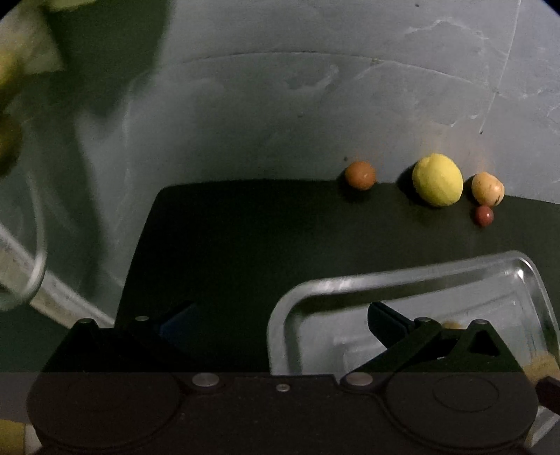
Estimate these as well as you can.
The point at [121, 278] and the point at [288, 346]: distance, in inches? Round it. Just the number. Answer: 18
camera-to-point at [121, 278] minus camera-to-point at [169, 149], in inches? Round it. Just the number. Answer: 9
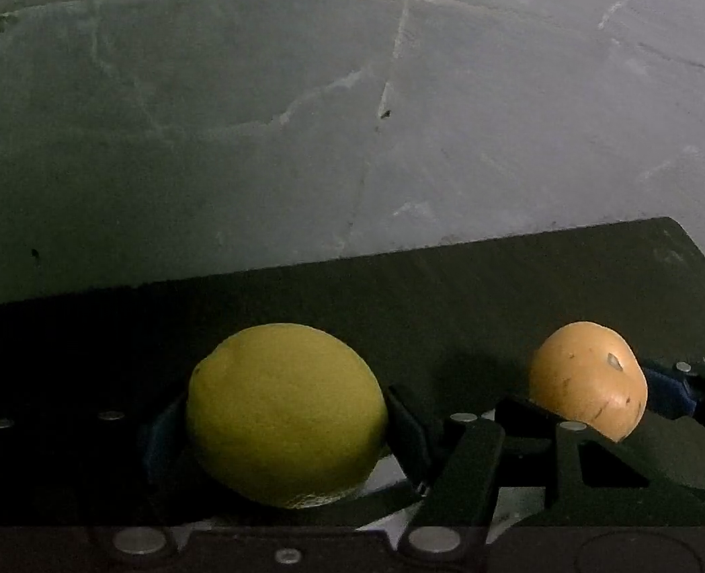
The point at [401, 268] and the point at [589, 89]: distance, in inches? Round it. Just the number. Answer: 7
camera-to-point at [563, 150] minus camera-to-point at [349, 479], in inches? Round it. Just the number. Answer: 8
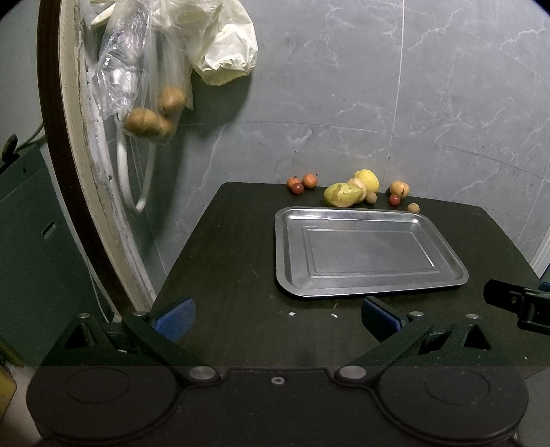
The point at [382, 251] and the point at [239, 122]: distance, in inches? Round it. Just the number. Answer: 16
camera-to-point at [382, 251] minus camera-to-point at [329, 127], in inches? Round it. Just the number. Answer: -5
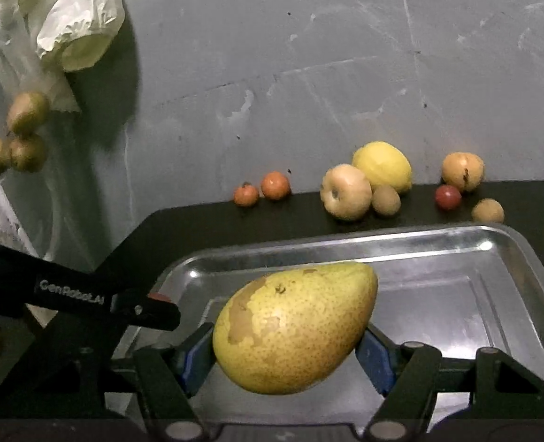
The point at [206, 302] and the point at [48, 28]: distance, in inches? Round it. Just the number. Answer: 15
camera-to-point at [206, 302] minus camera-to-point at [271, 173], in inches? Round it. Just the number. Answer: -5
